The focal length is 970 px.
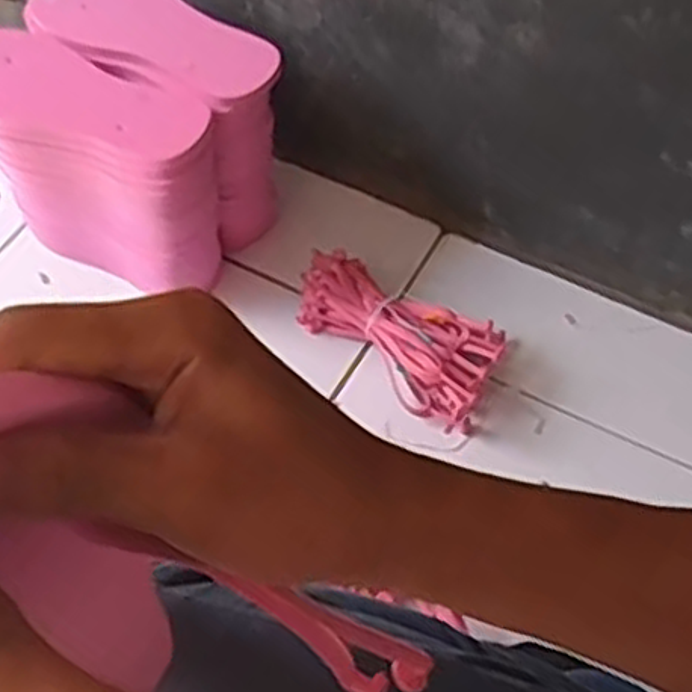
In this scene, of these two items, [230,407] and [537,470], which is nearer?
[230,407]

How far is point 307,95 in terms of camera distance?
939mm

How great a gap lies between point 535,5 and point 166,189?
322 millimetres

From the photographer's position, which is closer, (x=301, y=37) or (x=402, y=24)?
(x=402, y=24)

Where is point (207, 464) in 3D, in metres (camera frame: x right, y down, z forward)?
(-0.034, 0.030, 0.245)

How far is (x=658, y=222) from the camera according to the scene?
811mm

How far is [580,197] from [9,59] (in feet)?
1.65

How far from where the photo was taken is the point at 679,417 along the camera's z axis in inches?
32.98

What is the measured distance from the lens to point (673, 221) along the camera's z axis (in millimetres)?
799

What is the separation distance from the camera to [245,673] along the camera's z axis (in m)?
0.41

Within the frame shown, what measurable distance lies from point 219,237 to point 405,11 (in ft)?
0.92

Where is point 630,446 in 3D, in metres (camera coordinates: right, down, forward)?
(0.246, 0.087, 0.826)

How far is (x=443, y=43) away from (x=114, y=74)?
279 mm

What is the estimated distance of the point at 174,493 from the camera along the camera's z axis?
241mm

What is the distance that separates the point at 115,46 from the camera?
0.84 metres

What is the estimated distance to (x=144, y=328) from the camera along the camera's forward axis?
0.25 meters

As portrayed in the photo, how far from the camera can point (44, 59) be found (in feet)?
2.76

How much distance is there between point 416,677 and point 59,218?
0.70m

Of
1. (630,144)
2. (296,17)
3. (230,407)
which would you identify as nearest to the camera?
(230,407)

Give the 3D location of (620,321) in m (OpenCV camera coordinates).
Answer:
(0.257, -0.023, 0.894)

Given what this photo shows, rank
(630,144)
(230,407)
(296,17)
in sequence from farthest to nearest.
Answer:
(296,17) → (630,144) → (230,407)

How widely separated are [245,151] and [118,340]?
2.107 ft
